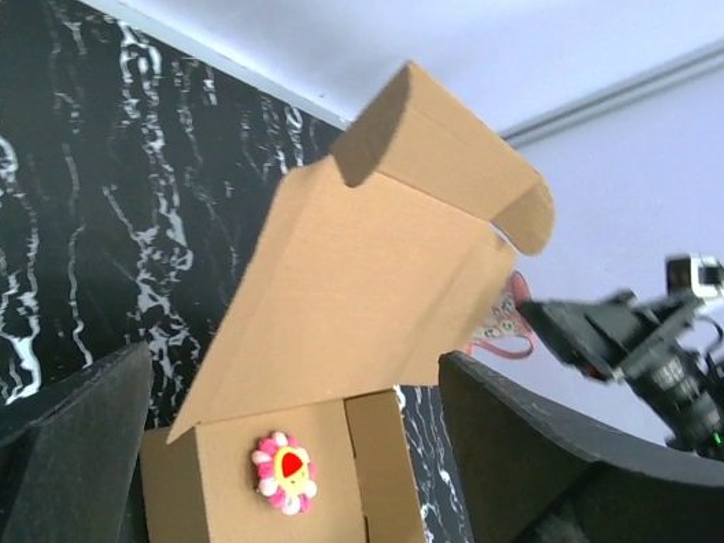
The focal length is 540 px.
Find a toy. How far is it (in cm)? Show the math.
Position in the image: (284, 468)
Edge pixels: (279, 431), (291, 514)
Size in pixels = sqrt((291 - 279)**2 + (514 - 431)**2) = 84 px
Physical size ~ 6.6 cm
Depth = focal length * physical size / size in pixels = 540 * 6.6 / 84 = 42.4 cm
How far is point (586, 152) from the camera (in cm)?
83.4
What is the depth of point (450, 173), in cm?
35.5
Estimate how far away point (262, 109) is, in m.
0.576
